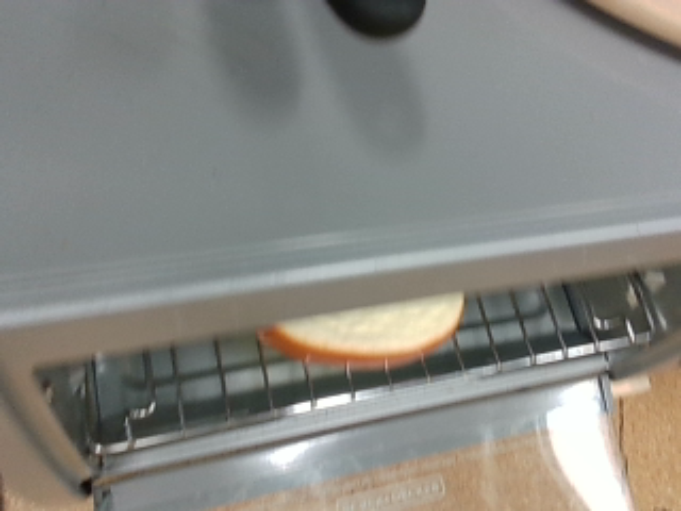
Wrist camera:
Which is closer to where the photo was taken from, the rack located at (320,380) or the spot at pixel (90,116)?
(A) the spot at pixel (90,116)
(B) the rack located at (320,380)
A

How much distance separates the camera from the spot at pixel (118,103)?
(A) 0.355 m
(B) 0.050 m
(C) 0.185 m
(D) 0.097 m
C

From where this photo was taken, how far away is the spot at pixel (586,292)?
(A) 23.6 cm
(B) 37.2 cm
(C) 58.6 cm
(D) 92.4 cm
B

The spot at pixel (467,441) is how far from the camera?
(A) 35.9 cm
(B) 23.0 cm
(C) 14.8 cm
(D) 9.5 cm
A

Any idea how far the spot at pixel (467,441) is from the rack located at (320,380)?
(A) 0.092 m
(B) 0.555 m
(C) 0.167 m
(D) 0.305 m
A

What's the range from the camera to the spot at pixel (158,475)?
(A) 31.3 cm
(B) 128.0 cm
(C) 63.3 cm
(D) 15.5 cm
A

